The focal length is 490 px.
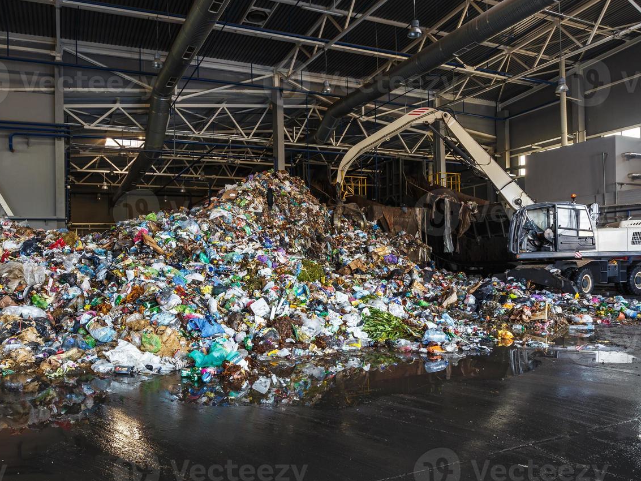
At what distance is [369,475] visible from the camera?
2.66m

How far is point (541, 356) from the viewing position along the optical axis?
18.5ft

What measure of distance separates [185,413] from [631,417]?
10.5 ft

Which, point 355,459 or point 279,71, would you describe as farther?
point 279,71

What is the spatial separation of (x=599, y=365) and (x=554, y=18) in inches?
443

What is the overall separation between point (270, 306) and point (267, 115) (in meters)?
12.9

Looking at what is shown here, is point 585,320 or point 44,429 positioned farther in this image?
point 585,320

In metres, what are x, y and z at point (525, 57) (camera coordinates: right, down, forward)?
(6.75, -6.02, 16.05)

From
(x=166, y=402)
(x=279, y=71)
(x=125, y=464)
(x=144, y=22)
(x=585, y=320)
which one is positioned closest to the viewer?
(x=125, y=464)

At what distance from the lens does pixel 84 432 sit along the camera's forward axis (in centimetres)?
332

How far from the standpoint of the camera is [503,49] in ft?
48.8

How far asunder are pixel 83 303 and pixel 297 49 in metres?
10.1

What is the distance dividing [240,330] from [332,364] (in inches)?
51.1

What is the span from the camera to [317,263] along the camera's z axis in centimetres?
926

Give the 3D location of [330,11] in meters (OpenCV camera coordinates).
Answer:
(0.24, -5.28, 11.26)

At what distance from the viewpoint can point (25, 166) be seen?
40.6 feet

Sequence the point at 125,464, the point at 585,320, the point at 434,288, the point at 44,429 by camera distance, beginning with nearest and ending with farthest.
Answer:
the point at 125,464, the point at 44,429, the point at 585,320, the point at 434,288

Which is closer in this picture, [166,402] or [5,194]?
[166,402]

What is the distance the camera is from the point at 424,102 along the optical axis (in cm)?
1784

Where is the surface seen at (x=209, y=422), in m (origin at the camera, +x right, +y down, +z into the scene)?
(-0.78, 1.28, 3.51)

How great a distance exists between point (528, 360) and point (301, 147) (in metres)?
14.2

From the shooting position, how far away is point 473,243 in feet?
44.6

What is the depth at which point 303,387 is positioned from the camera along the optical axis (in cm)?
444
